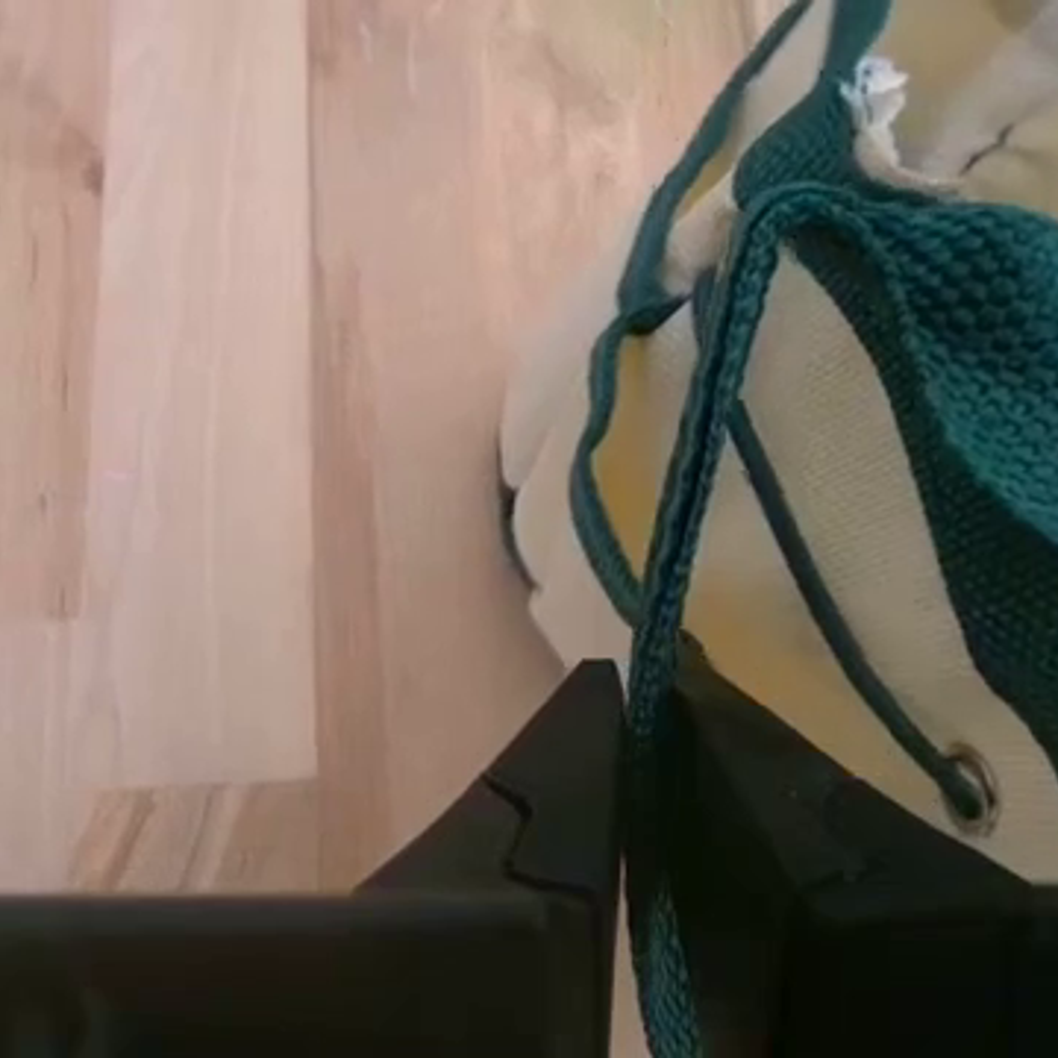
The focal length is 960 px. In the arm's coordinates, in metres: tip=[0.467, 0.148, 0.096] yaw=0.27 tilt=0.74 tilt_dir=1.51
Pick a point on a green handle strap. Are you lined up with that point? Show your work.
Green handle strap: at (656, 733)
Where the gripper would land if lowered straight down: (466, 773)
Gap right in the image ≈ -0.005 m (measured in the arm's xy plane; from this camera angle, the point appears right of the landing spot)
Gap up in the image ≈ -0.006 m (measured in the arm's xy plane; from this camera angle, the point appears above the landing spot)
Image right, in the arm's axes = (cos(yaw), sin(yaw)) = (cos(0.27), sin(0.27)) = (0.964, 0.267)
Image up, in the arm's axes = (-sin(yaw), cos(yaw)) = (-0.267, 0.964)
Move = gap right · image right + gap up · image up = -0.005 · (0.964, 0.267) + (-0.006) · (-0.267, 0.964) = (-0.003, -0.007) m
Goal = tip + move = (0.467, 0.148) + (-0.003, -0.007) = (0.464, 0.141) m
Distance to move = √((-0.003)² + (-0.007)²) = 0.008 m
Lined up (within 0.02 m)? 0.008 < 0.02, so yes
